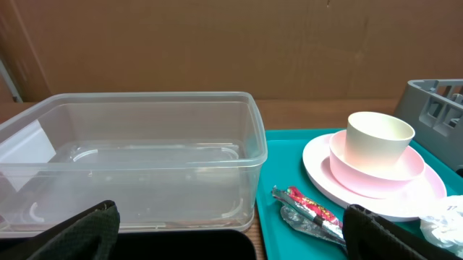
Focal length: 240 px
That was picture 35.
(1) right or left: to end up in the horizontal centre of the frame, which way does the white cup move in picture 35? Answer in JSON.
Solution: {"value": "left"}
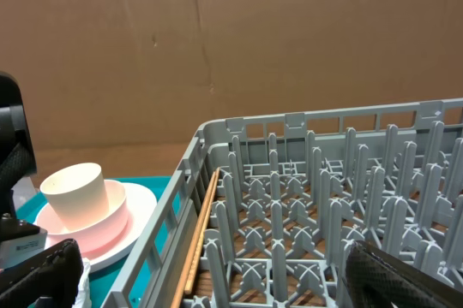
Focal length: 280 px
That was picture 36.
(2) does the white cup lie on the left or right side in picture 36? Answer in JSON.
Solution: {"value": "left"}
